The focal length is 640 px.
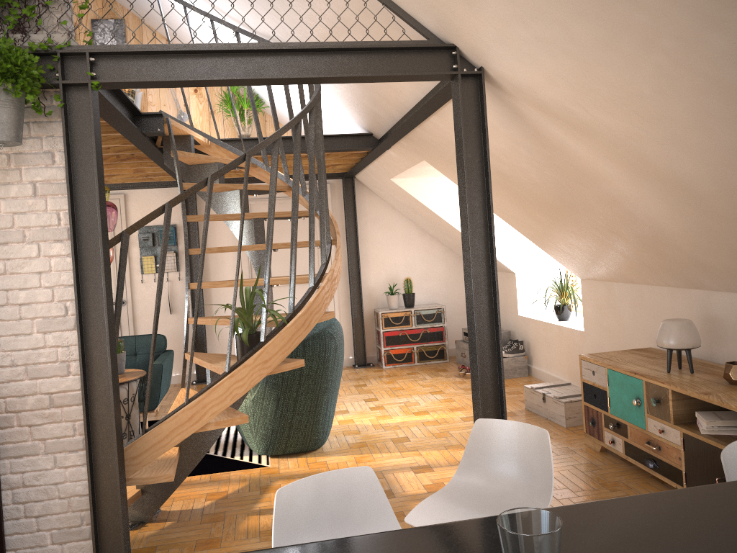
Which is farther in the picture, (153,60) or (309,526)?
(153,60)

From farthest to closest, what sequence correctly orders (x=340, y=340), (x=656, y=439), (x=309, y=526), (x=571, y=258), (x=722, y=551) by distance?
(x=571, y=258) → (x=340, y=340) → (x=656, y=439) → (x=309, y=526) → (x=722, y=551)

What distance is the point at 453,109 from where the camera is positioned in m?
3.36

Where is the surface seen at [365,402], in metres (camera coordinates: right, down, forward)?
(-0.02, 1.47, 6.14)

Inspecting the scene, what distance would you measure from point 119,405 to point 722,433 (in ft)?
9.97

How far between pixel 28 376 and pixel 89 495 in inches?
24.5

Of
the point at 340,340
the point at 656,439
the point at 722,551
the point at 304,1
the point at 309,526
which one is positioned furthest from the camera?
the point at 340,340

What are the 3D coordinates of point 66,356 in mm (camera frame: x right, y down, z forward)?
(-1429, 508, 3017)

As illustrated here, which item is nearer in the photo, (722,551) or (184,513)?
(722,551)

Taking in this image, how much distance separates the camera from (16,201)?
117 inches

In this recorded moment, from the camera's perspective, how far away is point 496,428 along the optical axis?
7.45ft

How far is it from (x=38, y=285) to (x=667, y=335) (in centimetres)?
339

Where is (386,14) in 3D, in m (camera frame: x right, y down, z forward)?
(0.09, -1.26, 3.42)

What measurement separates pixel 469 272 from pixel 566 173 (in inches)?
39.5

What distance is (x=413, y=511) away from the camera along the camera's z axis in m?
2.11

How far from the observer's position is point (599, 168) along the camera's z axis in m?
3.46

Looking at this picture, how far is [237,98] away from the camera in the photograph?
7.02 m

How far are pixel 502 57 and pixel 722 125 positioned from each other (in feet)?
3.40

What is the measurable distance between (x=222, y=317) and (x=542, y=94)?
236cm

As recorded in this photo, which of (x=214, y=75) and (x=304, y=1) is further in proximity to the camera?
(x=304, y=1)

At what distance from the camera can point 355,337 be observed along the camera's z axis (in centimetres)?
789

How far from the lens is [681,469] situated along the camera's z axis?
3.47m

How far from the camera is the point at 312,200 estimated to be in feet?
12.9
